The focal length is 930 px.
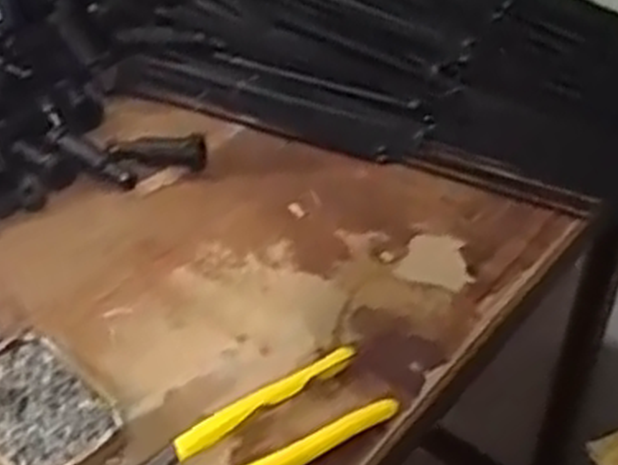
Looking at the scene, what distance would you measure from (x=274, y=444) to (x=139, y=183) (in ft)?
0.719

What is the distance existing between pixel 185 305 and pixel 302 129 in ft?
0.578

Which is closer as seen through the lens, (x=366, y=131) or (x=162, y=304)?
(x=162, y=304)

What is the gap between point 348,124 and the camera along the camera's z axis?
657mm

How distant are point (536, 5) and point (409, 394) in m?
0.331

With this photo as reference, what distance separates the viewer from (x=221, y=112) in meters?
0.667

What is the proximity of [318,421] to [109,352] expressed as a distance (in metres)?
0.123

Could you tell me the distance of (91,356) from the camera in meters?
0.521

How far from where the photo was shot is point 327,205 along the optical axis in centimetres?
61.0

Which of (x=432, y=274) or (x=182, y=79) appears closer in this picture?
(x=432, y=274)

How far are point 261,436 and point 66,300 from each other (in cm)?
15.4

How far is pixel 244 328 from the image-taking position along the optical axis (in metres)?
0.537

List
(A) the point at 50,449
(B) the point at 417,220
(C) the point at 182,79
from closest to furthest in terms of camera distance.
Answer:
(A) the point at 50,449, (B) the point at 417,220, (C) the point at 182,79

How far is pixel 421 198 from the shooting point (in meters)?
0.611

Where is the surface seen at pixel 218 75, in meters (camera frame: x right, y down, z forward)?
(-0.066, -0.115, 0.697)

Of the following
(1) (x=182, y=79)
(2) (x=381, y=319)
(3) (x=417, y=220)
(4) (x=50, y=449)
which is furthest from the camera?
(1) (x=182, y=79)

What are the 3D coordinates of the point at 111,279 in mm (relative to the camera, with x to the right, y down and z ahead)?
(-118, 29, 572)

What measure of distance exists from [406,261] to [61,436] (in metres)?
0.222

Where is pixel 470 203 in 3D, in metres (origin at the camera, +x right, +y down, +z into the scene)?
(0.105, -0.019, 0.601)

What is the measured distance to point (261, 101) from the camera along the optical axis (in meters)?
0.679

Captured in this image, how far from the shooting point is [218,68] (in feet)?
2.292

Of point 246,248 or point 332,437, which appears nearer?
point 332,437

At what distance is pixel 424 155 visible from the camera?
63.1cm
